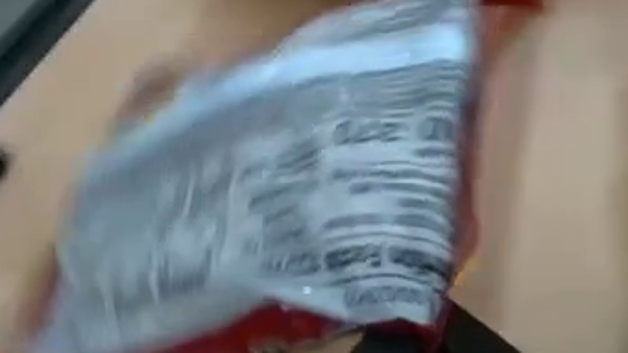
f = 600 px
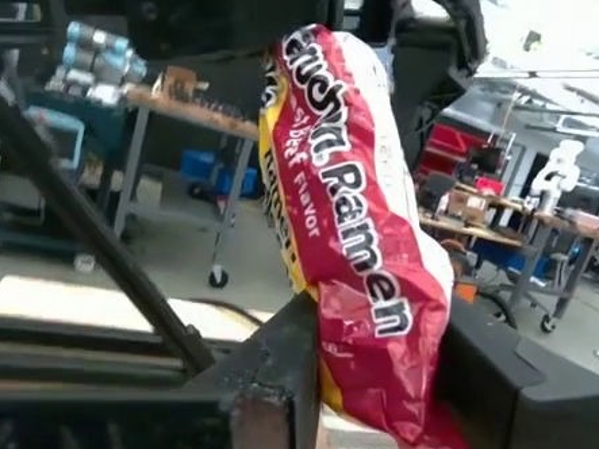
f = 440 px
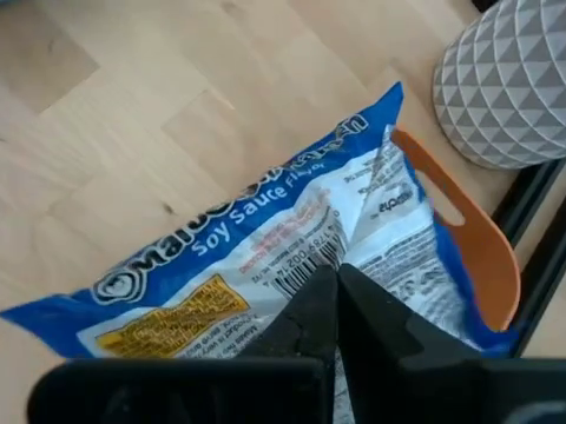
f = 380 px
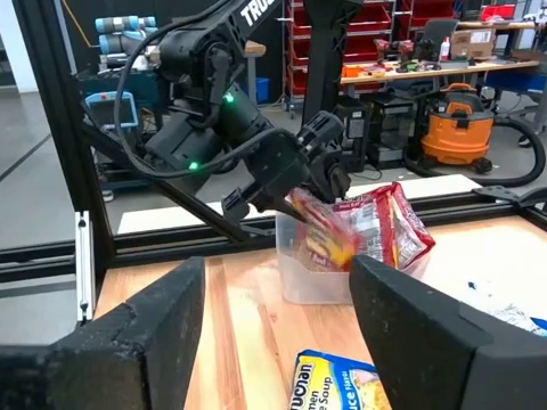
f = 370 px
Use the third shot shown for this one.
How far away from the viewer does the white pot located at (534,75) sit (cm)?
24

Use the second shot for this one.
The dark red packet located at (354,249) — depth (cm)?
8

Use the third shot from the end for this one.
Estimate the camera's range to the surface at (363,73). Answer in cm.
10

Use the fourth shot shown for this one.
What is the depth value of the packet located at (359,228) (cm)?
47

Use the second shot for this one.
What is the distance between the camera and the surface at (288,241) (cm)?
9

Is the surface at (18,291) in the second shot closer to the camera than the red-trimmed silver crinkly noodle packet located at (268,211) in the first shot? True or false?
False

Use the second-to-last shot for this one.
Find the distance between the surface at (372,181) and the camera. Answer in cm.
13

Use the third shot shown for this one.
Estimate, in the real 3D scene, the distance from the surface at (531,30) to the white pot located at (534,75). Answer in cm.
3

